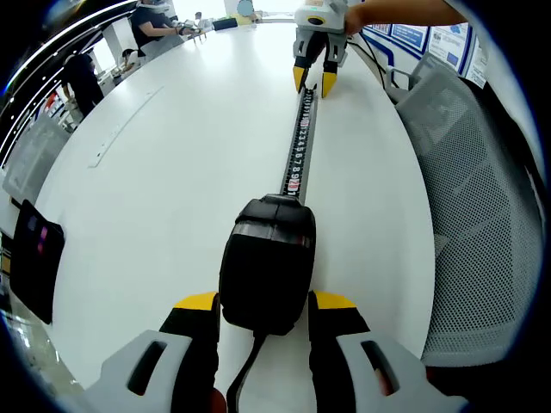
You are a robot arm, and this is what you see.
Estimate depth: the point at (269,262). In millimeters, please.
roughly 72mm
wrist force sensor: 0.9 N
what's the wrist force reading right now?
0.9 N
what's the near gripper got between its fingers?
a black tape measure
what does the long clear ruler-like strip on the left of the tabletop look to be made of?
It looks like clear plastic.
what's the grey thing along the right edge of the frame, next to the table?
It looks like a grey mesh chair.
